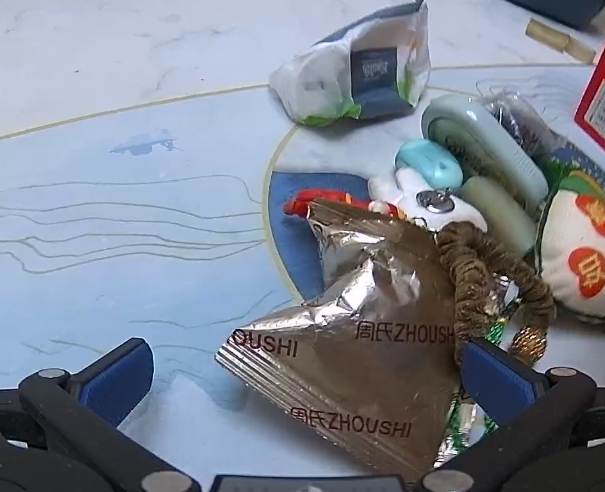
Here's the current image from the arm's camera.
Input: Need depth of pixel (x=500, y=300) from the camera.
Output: 18.1 cm
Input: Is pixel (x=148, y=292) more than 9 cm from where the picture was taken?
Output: yes
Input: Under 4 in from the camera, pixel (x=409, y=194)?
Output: no
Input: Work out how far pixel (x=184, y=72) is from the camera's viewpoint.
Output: 31.5 cm
